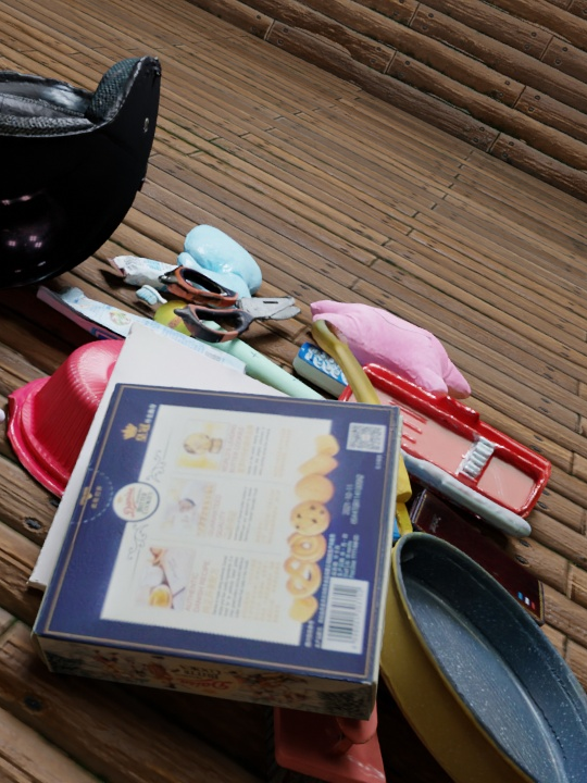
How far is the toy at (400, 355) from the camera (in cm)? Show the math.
Edges: (312, 318), (468, 383)
Actual size ~ 17.9 cm
Apparent size = sqrt((468 - 312)**2 + (383 - 318)**2) = 169 px
Focal length ~ 1000 px
Depth = focal length * actual size / apparent size = 1000 * 17.9 / 169 = 105.9 cm
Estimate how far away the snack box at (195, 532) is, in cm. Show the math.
Edges: (49, 531), (388, 564)
Actual size ~ 19.5 cm
Apparent size = sqrt((388 - 49)**2 + (564 - 531)**2) = 341 px
Depth = focal length * actual size / apparent size = 1000 * 19.5 / 341 = 57.2 cm
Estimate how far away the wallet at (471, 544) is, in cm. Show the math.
Edges: (412, 501), (544, 604)
Actual size ~ 13.2 cm
Apparent size = sqrt((544 - 412)**2 + (604 - 501)**2) = 167 px
Depth = focal length * actual size / apparent size = 1000 * 13.2 / 167 = 79.0 cm
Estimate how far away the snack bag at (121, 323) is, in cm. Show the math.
Edges: (39, 287), (242, 372)
Actual size ~ 19.5 cm
Apparent size = sqrt((242 - 39)**2 + (372 - 287)**2) = 220 px
Depth = focal length * actual size / apparent size = 1000 * 19.5 / 220 = 88.6 cm
